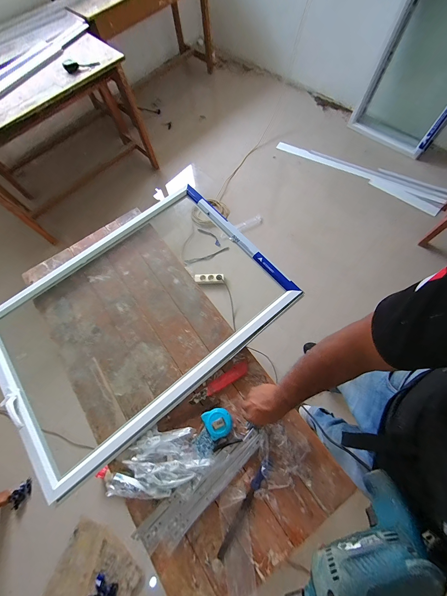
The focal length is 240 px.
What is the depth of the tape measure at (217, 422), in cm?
62.3
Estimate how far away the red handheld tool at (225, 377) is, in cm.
66.4
